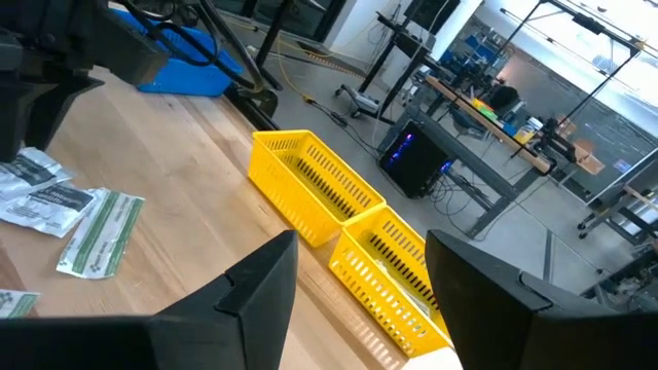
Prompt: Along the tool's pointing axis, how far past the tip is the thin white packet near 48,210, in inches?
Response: Looks like 5.0 in.

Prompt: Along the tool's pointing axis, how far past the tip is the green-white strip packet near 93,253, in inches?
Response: Looks like 4.4 in.

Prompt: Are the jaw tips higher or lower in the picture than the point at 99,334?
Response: In the picture, the jaw tips appear higher than the point at 99,334.

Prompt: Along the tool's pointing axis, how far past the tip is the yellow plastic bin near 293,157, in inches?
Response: Looks like 14.0 in.

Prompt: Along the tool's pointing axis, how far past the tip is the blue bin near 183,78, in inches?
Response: Looks like 14.9 in.

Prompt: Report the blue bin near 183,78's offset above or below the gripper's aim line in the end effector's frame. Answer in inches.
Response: Go 1.3 in up.

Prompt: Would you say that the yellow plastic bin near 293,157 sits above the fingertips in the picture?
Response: Yes.

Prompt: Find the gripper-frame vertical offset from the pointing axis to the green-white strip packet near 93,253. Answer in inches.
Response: Go 3.0 in down.

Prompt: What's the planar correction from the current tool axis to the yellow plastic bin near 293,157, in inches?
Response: You'd move 2.8 in left and 2.9 in down.

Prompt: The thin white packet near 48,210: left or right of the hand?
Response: My answer: left.

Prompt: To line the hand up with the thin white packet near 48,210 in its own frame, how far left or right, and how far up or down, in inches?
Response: You'd move 8.8 in left and 1.9 in down.

